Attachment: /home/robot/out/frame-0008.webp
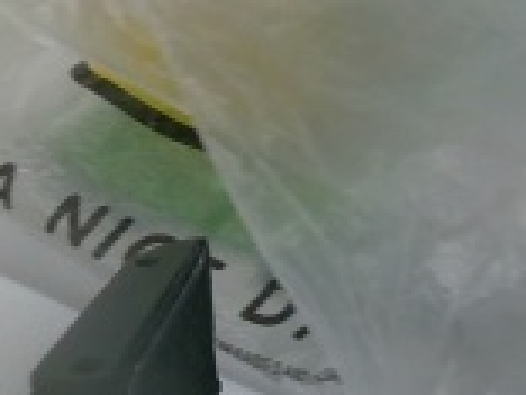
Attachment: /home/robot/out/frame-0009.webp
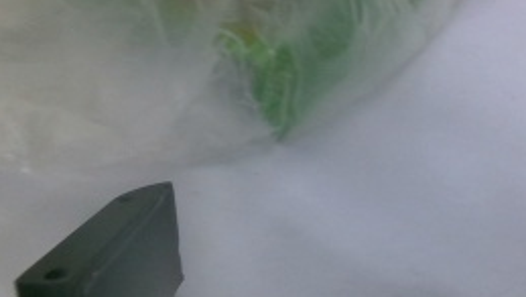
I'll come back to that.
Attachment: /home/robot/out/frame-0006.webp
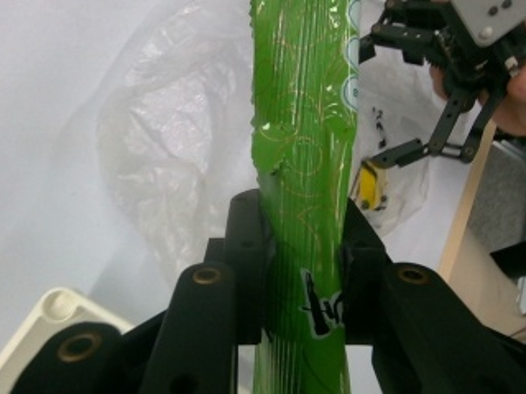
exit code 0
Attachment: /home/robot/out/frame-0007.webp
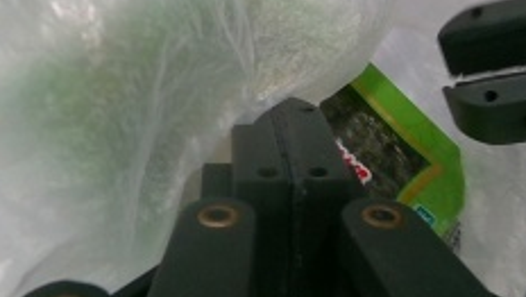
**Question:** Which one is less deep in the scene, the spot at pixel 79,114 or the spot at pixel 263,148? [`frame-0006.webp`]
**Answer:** the spot at pixel 263,148

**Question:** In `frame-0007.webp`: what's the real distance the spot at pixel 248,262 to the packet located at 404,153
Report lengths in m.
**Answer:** 0.127 m

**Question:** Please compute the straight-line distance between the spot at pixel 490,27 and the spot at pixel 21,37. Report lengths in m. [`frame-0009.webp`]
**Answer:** 0.205 m

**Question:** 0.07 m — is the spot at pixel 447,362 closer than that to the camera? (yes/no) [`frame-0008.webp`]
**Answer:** no

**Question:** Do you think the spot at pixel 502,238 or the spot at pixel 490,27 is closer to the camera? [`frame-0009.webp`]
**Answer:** the spot at pixel 502,238

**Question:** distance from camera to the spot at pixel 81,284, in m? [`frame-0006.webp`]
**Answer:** 0.264 m

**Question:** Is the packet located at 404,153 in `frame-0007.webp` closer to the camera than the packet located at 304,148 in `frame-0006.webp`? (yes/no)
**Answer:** no

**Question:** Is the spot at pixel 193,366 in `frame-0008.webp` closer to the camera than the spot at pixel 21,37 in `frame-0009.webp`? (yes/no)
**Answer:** yes

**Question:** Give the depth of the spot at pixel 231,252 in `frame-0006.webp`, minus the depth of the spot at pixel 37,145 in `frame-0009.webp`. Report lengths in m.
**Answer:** -0.099 m

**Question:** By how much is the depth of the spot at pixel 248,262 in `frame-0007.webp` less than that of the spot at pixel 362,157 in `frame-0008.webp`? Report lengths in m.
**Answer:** 0.113 m

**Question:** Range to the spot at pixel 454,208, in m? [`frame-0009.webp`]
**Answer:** 0.137 m

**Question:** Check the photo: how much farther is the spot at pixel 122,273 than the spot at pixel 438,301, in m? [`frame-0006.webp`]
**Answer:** 0.209 m

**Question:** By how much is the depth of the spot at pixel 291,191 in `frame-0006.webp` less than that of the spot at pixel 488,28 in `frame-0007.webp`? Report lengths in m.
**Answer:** 0.054 m

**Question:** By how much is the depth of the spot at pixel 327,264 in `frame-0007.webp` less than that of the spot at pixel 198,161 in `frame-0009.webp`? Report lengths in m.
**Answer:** 0.082 m

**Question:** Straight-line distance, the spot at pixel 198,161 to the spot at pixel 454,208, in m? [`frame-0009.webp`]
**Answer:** 0.090 m

